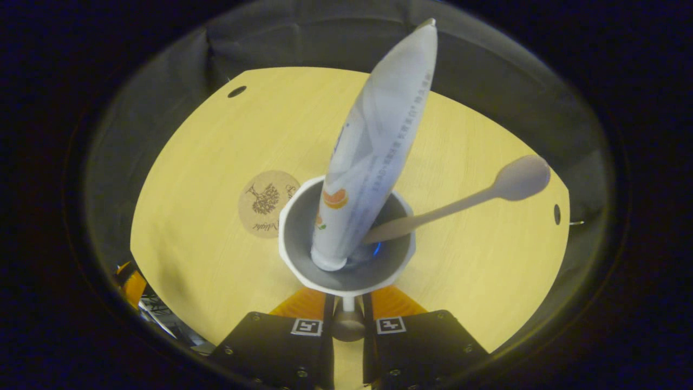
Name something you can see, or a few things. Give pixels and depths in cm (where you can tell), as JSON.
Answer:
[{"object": "wooden spoon", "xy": [460, 201]}, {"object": "yellow wooden desktop", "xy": [217, 162], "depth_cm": 24.4}, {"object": "white faceted cup", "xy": [346, 260]}, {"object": "white toothpaste tube", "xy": [373, 162]}, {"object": "round cork coaster", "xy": [265, 203], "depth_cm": 21.3}, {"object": "dark cloth wall", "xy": [325, 43]}]

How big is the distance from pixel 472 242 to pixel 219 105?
649mm

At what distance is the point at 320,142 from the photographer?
24.1 cm

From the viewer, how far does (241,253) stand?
194mm

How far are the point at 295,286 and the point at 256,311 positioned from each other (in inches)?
3.33

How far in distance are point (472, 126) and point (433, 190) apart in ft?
0.652

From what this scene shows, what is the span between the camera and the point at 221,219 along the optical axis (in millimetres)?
210

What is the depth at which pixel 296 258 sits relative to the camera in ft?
0.349

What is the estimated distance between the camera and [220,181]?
0.231 m

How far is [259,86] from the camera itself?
0.319 m

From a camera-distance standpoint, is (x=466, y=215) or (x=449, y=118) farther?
(x=449, y=118)

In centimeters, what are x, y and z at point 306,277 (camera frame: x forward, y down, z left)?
(9.6, 5.6, 2.6)

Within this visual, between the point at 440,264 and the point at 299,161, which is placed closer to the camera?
the point at 440,264

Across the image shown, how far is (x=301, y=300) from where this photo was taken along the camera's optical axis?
93 millimetres

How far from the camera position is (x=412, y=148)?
9.04 inches

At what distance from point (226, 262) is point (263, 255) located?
0.071m

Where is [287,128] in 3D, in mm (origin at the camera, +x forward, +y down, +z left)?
(256, -135, 100)

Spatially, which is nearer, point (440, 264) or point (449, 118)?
point (440, 264)
